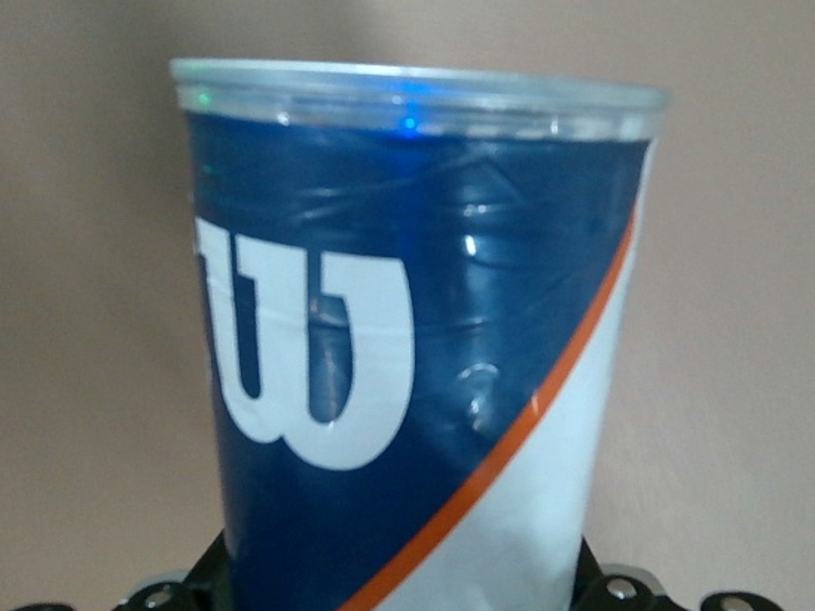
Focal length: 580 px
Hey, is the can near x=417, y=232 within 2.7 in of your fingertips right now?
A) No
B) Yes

A

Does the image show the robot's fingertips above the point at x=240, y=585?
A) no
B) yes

B

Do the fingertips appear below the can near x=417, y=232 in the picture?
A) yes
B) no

A

